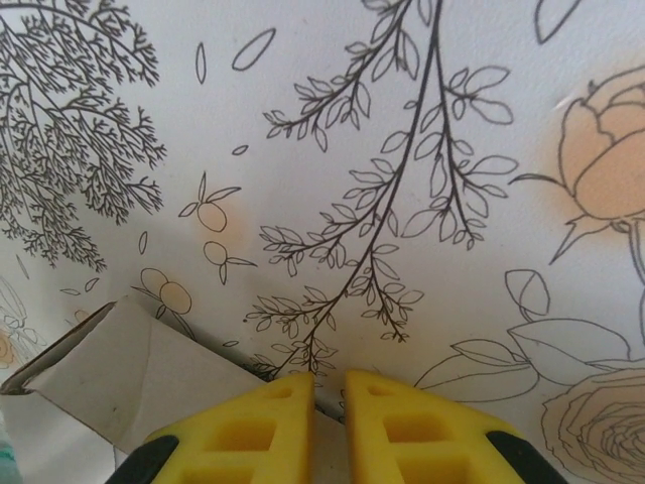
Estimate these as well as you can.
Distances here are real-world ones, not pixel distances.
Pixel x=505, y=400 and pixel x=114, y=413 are 0.08 metres apart.
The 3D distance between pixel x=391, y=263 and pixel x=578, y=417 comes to 0.05 metres.
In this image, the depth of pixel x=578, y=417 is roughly 0.07 metres.
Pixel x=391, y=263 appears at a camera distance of 0.07 metres.
